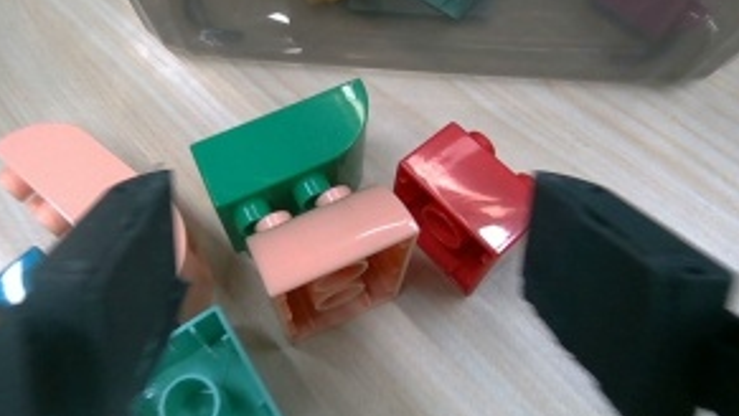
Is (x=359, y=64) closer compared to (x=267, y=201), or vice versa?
(x=267, y=201)

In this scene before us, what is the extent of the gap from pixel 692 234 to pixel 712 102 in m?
0.049

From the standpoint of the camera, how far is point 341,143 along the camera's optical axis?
138mm

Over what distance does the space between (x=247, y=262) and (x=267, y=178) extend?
1.32 inches

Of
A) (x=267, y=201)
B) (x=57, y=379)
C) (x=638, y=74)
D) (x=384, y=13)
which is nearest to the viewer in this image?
(x=57, y=379)

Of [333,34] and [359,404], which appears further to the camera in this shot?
[333,34]

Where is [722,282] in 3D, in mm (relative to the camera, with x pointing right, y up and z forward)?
(41, -8, 70)

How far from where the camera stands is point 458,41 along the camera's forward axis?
16.7 centimetres

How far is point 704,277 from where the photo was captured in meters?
0.070

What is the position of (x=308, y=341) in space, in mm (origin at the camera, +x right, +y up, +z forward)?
(-16, -35, 147)

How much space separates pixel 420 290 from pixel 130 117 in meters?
0.107

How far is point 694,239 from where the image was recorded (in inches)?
6.53

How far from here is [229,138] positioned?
13.6cm

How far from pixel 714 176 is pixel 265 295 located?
136mm

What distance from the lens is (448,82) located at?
18.5cm

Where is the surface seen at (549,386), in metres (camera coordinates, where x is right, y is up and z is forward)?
(0.044, -0.044, 0.147)

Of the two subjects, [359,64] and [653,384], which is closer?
[653,384]

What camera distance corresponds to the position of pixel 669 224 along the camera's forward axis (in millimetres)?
167

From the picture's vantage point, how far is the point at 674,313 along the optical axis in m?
0.071

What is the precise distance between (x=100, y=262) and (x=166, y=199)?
22mm

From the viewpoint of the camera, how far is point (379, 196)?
0.379ft

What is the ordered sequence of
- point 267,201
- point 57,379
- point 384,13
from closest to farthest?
point 57,379 → point 267,201 → point 384,13

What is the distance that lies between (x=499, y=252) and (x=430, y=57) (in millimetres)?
75
